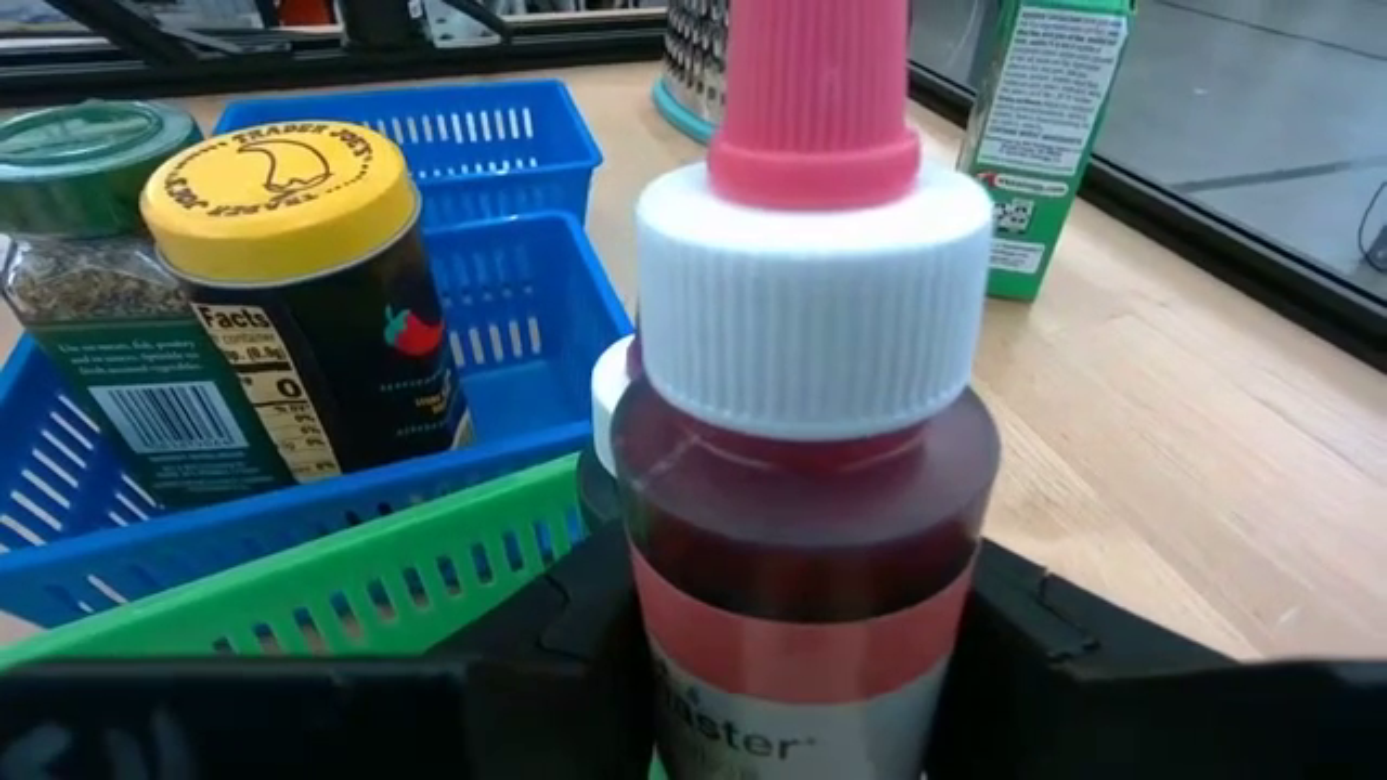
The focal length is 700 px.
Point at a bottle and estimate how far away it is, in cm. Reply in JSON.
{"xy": [807, 447], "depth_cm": 5.6}
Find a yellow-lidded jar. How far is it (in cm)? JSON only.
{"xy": [282, 206], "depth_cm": 12.8}
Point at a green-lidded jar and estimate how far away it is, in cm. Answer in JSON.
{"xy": [89, 289], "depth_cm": 15.2}
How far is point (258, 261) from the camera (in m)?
0.13
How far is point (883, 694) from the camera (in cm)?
6.5
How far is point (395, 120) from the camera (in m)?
0.34
